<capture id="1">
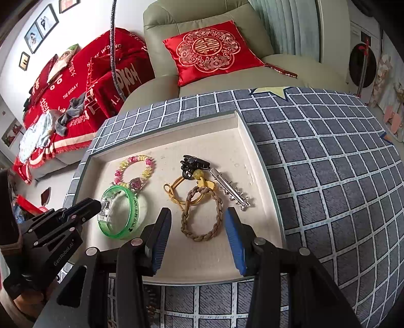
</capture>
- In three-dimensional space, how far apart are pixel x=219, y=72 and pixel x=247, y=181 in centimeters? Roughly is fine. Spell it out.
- sixty-one centimetres
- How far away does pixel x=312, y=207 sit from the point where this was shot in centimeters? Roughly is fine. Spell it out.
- fourteen centimetres
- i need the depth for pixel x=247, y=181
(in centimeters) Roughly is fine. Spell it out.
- eighteen centimetres
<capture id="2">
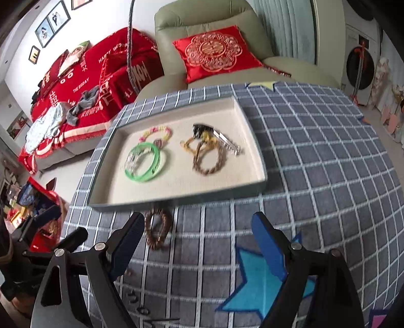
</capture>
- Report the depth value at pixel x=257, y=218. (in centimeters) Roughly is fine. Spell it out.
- ten centimetres
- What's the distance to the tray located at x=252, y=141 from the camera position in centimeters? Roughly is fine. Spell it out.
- twenty-two centimetres
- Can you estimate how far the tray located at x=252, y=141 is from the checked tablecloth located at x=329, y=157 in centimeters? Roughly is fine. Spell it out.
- fifteen centimetres
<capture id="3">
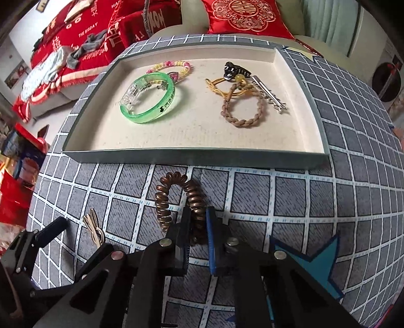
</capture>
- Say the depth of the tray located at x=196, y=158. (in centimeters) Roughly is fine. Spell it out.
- thirteen centimetres
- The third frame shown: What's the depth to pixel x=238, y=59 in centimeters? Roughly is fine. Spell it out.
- twenty-two centimetres
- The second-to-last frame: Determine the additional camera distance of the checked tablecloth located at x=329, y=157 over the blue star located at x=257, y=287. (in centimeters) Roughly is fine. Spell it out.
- seven centimetres
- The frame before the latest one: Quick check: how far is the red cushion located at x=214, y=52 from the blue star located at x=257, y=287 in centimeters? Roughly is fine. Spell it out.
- ninety-two centimetres
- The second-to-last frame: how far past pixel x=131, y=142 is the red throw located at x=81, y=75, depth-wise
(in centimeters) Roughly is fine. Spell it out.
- seventy-seven centimetres
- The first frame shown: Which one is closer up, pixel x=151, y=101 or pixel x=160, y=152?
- pixel x=160, y=152
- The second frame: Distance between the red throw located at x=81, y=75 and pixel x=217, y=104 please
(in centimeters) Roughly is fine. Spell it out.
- one hundred seventy-five centimetres
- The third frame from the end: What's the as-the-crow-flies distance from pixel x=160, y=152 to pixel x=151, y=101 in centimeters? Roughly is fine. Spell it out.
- thirty-six centimetres
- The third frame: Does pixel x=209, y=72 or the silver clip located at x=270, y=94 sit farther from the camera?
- pixel x=209, y=72
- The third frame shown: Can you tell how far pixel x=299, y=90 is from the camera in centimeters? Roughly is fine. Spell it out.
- fifteen centimetres
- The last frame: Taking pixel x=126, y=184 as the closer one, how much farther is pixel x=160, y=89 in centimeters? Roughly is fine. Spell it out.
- five centimetres
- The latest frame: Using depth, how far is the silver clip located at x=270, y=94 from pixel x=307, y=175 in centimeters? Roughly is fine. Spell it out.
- ten centimetres
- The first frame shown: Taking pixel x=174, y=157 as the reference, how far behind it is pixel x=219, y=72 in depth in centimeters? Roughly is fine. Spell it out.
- thirty-eight centimetres
